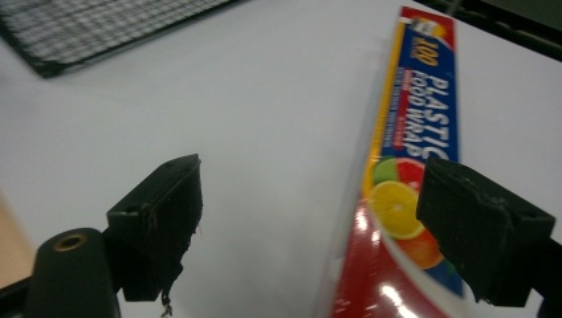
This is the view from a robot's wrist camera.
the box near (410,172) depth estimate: 159 millimeters.
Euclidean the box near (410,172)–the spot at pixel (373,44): 225 millimeters.
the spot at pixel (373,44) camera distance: 332 millimeters.
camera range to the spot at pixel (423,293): 126 millimeters.
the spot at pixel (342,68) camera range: 299 millimeters.
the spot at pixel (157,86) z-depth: 257 millimeters.
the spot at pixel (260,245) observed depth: 181 millimeters.
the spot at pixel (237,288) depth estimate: 165 millimeters.
